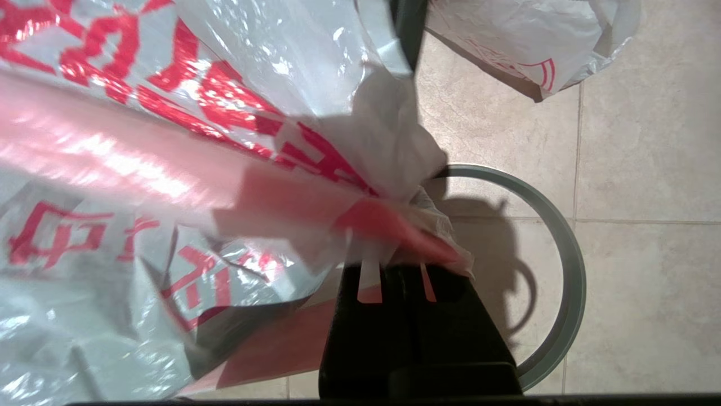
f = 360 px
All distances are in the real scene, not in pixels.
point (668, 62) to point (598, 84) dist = 63 mm
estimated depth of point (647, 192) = 350 mm
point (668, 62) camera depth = 334 mm
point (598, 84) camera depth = 344 mm
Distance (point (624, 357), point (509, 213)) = 194 mm
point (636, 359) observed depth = 372 mm
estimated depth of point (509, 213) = 371 mm
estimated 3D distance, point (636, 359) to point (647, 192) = 175 mm
